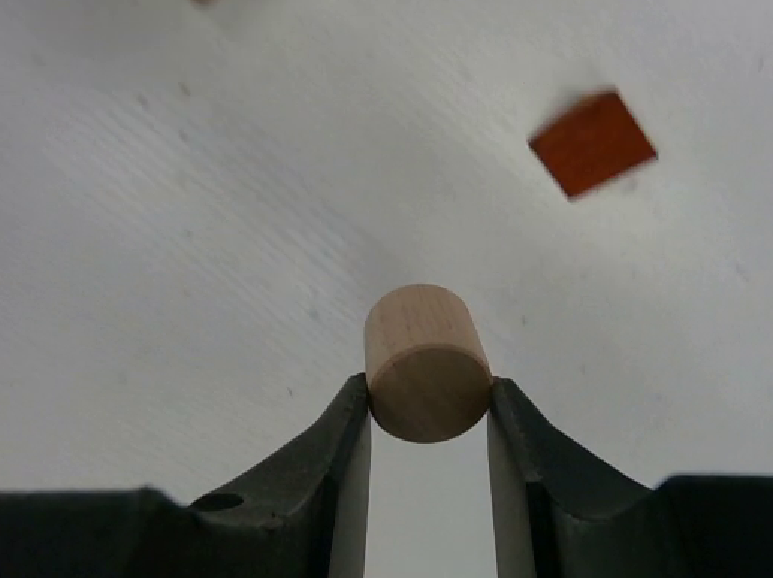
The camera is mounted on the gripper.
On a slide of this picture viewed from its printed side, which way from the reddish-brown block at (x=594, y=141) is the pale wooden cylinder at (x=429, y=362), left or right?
left
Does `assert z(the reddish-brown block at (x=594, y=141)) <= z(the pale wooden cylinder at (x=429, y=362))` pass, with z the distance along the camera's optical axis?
no
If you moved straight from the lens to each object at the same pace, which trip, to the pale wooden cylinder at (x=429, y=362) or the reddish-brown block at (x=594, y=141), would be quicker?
the pale wooden cylinder
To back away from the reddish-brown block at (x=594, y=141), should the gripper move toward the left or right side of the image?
left
